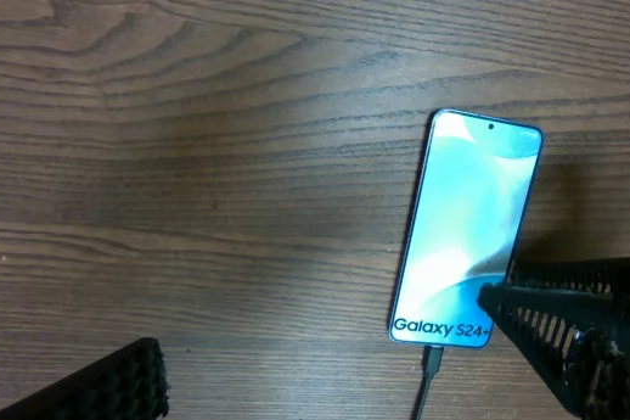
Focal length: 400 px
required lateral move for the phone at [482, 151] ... Right
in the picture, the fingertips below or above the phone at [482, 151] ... Below
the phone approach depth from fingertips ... 17.1 cm
